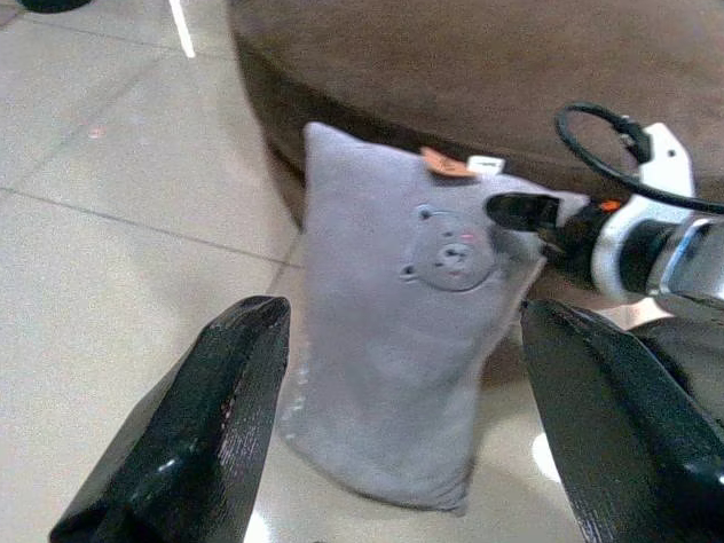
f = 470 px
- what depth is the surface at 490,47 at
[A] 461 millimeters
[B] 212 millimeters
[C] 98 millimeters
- [A] 461 millimeters
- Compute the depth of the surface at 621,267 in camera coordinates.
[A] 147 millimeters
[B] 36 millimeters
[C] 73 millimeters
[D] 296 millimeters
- [D] 296 millimeters
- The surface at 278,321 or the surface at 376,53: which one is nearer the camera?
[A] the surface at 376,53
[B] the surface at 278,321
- [B] the surface at 278,321
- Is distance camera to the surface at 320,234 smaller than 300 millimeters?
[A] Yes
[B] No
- [B] No
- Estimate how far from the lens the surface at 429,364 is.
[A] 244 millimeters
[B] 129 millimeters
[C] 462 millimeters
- [C] 462 millimeters
